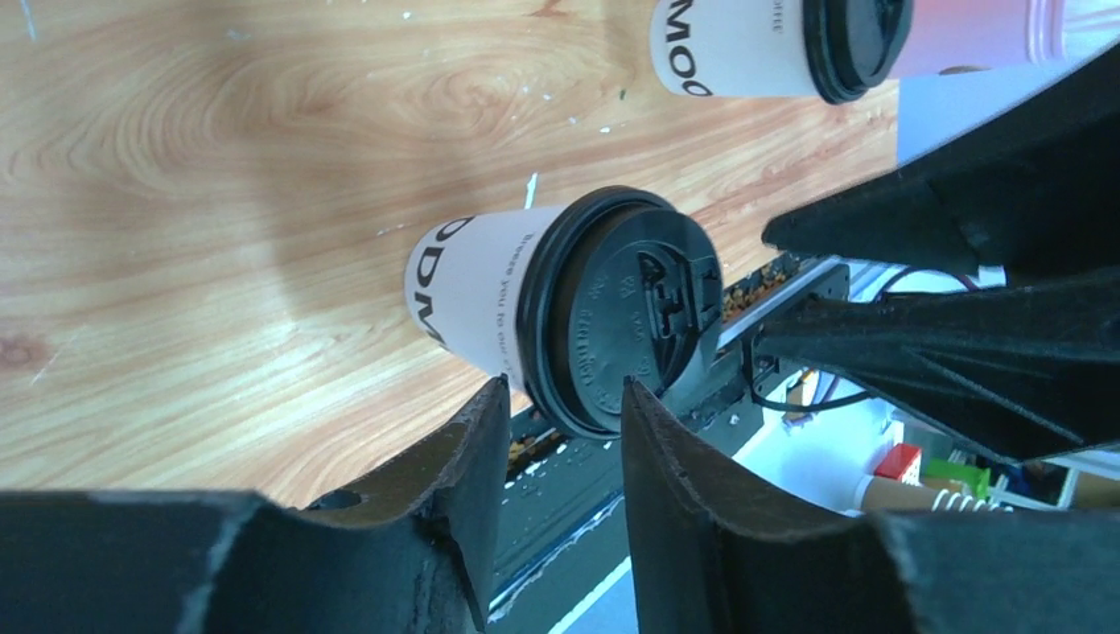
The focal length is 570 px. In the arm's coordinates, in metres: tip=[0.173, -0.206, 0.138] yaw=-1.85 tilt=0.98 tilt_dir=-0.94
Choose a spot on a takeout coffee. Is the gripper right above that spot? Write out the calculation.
Takeout coffee: at (565, 293)
Going straight down, the gripper lands at: (354, 319)
Error right in the image ~ 0.019 m
Error up in the image ~ 0.022 m
Image right, in the arm's axes = (cos(yaw), sin(yaw)) = (cos(-1.85), sin(-1.85)) = (-0.276, -0.961)
Image up, in the arm's axes = (-sin(yaw), cos(yaw)) = (0.961, -0.276)
Move = error right * image right + error up * image up = 0.019 * (-0.276, -0.961) + 0.022 * (0.961, -0.276) = (0.016, -0.024) m
Goal = tip + move = (0.173, -0.206) + (0.016, -0.024) = (0.189, -0.230) m
Distance to move = sqrt(0.016**2 + (-0.024)**2) = 0.029 m
Lined up (within 0.02 m)? 0.029 >= 0.02, so no
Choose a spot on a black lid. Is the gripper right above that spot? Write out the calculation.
Black lid: at (624, 280)
Going straight down, the gripper lands at: (354, 319)
Error right in the image ~ 0.042 m
Error up in the image ~ 0.024 m
Image right, in the arm's axes = (cos(yaw), sin(yaw)) = (cos(-1.85), sin(-1.85)) = (-0.276, -0.961)
Image up, in the arm's axes = (-sin(yaw), cos(yaw)) = (0.961, -0.276)
Move = error right * image right + error up * image up = 0.042 * (-0.276, -0.961) + 0.024 * (0.961, -0.276) = (0.011, -0.047) m
Goal = tip + move = (0.173, -0.206) + (0.011, -0.047) = (0.184, -0.253) m
Distance to move = sqrt(0.011**2 + (-0.047)**2) = 0.048 m
Lined up (within 0.02 m)? 0.048 >= 0.02, so no
